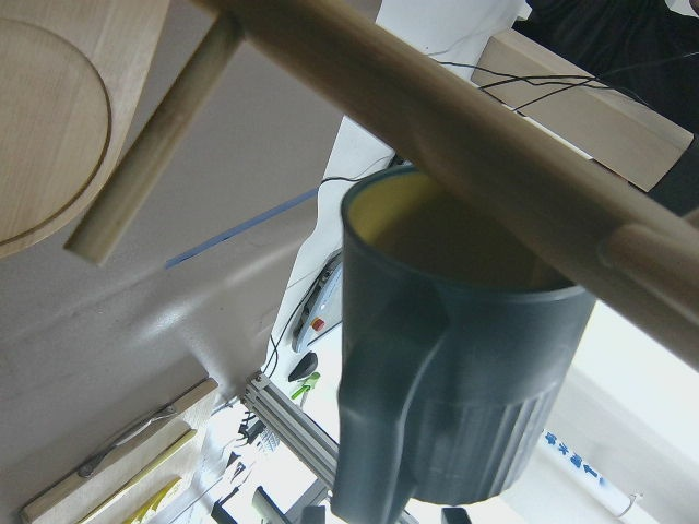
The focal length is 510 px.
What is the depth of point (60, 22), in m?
0.22
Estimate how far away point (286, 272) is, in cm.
62.3
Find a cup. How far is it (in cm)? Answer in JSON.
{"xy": [462, 328], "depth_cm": 13.2}
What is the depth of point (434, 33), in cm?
77.8
